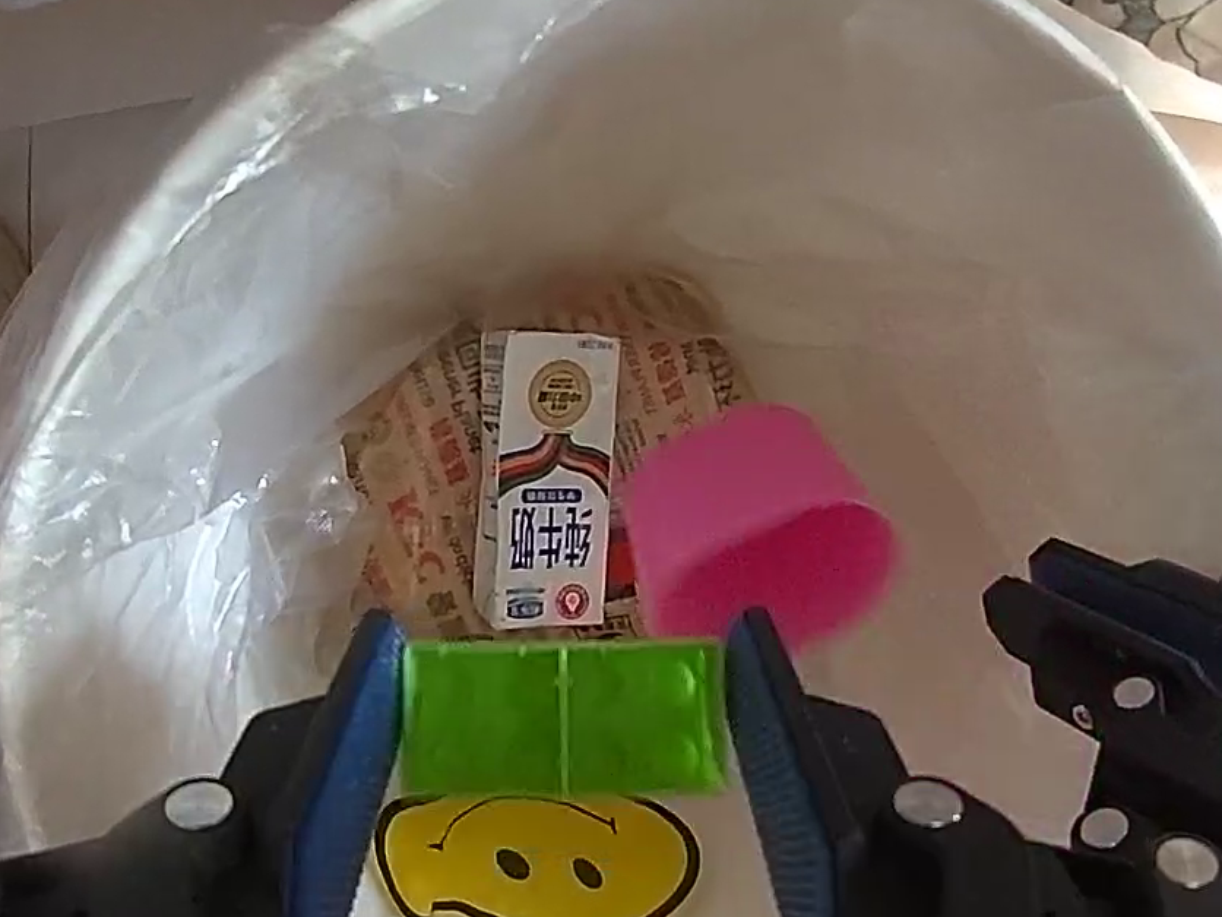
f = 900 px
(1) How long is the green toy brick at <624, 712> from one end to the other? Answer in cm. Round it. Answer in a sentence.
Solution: I'd guess 4 centimetres.
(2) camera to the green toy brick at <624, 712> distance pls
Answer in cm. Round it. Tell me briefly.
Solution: Estimated at 11 centimetres.
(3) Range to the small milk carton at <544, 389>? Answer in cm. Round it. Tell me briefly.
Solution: About 34 centimetres from the camera.
